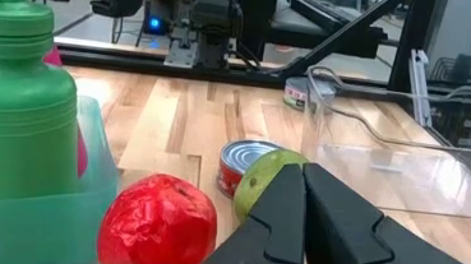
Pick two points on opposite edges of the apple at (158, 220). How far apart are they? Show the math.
Actual size ≈ 7.4 cm
Edge pixels: (102, 220), (216, 220)
Size in the image = 216 - 102 = 114 px
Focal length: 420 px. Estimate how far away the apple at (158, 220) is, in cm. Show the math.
Depth = focal length · actual size / size in the image = 420 · 7.4 / 114 = 27.3 cm
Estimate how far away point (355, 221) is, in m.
0.07
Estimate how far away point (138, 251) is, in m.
0.25
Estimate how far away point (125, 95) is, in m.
0.63
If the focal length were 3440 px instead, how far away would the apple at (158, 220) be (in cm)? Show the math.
Depth = focal length · actual size / size in the image = 3440 · 7.4 / 114 = 223.3 cm
